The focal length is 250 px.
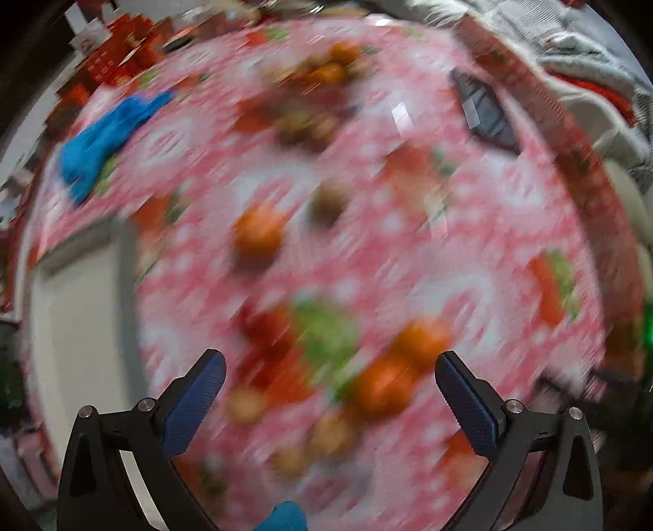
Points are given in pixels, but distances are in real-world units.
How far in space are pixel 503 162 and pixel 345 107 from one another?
181mm

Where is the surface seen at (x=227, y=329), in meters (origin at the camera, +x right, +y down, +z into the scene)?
(-0.076, 0.038, 0.175)

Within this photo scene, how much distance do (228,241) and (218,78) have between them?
26.5 centimetres

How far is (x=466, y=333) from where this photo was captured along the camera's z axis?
0.561 ft

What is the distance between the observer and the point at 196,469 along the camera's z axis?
0.485ft

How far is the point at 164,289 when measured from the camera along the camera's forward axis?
0.595ft

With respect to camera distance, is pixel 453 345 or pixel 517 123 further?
pixel 517 123

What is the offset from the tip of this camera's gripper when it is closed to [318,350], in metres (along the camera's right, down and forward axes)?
(-0.007, 0.015, 0.041)

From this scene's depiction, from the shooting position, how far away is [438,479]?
0.474 ft

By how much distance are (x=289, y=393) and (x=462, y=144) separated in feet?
0.924

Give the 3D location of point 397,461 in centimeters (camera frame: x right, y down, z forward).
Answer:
(5.2, 14.0, 15.1)

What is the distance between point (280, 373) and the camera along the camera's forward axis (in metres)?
0.168

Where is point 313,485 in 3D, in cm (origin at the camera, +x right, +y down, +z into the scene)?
(-1.2, 16.1, 14.8)

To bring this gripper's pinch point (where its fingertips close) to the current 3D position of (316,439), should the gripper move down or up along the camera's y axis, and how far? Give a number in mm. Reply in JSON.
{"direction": "down", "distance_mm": 81}

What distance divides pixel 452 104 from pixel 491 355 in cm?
28.1

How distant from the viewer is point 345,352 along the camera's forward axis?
0.171 m

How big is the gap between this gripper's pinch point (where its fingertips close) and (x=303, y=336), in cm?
4.7

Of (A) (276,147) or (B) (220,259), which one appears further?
(A) (276,147)

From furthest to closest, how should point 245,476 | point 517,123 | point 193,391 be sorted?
point 517,123
point 245,476
point 193,391

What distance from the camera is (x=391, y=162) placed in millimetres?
203

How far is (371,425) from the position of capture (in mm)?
159

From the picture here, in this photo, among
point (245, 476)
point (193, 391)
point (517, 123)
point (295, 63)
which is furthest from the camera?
point (517, 123)

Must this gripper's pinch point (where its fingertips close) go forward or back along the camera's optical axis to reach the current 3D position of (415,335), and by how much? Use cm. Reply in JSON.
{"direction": "forward", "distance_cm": 2.0}

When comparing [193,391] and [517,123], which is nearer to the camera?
[193,391]

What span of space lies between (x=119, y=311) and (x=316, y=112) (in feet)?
0.816

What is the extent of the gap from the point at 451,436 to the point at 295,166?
0.857 feet

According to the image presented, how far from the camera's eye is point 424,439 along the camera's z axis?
0.507 feet
